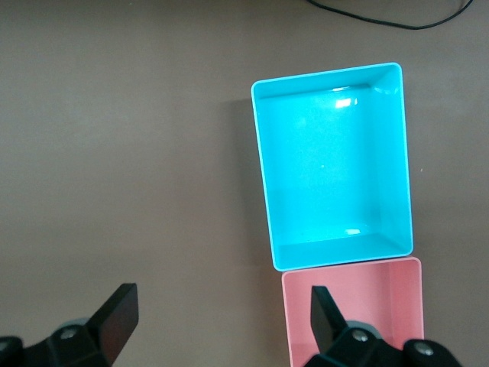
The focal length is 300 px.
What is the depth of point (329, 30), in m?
0.55
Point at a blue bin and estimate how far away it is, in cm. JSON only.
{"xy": [331, 126], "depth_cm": 57.3}
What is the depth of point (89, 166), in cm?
59.2
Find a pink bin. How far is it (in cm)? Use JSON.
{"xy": [377, 293], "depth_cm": 61.1}
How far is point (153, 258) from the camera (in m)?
0.61
